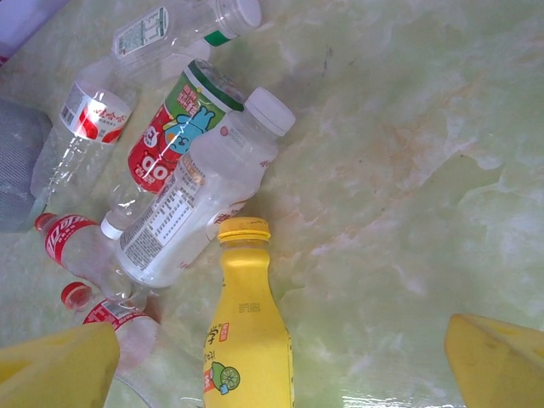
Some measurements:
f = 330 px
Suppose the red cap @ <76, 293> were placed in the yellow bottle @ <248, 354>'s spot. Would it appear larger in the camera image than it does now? yes
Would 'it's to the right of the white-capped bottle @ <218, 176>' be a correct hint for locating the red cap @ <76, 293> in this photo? no
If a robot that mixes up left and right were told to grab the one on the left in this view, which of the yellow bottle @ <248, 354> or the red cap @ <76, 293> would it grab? the yellow bottle
